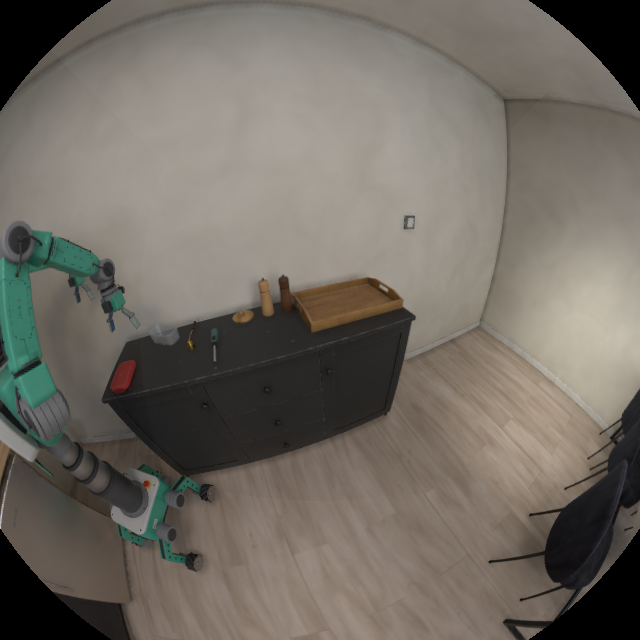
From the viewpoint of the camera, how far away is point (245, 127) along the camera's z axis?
2.279 ft

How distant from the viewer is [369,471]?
1096mm

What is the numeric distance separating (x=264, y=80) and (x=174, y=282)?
1023 mm

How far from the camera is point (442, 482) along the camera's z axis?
953 mm

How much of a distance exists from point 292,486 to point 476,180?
242.5 centimetres

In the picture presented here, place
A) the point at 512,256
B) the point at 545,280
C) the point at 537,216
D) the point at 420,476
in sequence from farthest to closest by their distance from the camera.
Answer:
1. the point at 512,256
2. the point at 545,280
3. the point at 537,216
4. the point at 420,476

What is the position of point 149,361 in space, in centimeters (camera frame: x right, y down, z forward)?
(-72.3, 17.6, 77.9)

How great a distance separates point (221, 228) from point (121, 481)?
1.16 meters

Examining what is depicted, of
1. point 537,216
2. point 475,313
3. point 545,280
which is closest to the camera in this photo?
point 537,216

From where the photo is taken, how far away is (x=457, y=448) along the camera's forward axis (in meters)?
1.12

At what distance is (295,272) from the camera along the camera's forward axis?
1.13 m

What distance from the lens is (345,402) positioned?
3.693ft

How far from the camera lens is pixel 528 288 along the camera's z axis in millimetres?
1522

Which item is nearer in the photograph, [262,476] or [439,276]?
[262,476]

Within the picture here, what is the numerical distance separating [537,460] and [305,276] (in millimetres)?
1975

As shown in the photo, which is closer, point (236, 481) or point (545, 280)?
point (236, 481)

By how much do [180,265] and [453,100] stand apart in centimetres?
198.7

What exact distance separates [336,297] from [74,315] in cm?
144.1

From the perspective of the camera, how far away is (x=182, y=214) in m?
0.79

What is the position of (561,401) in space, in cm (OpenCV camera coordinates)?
(215.7, 72.8, 113.7)

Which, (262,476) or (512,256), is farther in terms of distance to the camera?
(512,256)

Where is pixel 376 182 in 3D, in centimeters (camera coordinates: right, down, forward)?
(29.7, -72.3, 103.6)

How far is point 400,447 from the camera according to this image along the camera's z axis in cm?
120.5
